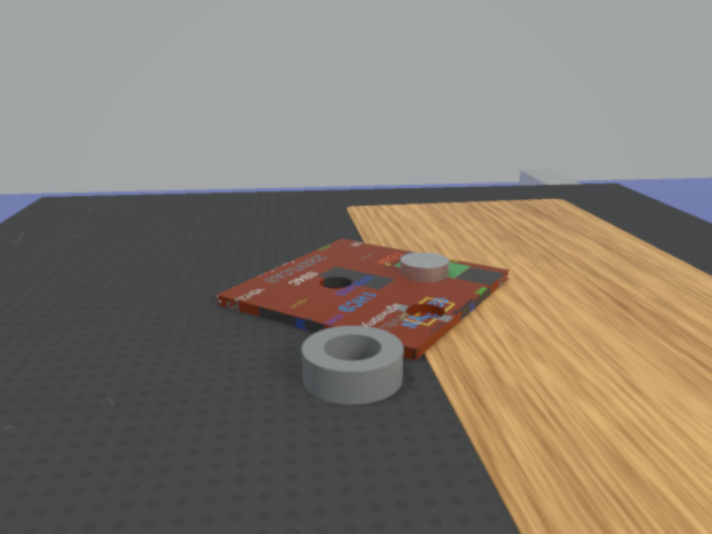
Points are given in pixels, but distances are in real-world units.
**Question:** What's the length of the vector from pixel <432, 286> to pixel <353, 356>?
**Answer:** 115 millimeters.

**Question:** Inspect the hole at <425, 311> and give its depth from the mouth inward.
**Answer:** 7 millimeters.

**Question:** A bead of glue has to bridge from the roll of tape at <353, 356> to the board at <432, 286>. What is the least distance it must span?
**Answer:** 7 millimeters.

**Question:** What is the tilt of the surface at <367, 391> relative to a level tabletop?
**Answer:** 90 degrees.

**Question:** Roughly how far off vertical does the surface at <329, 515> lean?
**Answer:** 90 degrees.

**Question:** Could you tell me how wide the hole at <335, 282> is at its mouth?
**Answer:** 25 millimeters.

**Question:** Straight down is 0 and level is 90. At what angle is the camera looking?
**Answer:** 71 degrees.

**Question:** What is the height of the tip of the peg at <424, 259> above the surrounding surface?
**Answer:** 11 millimeters.

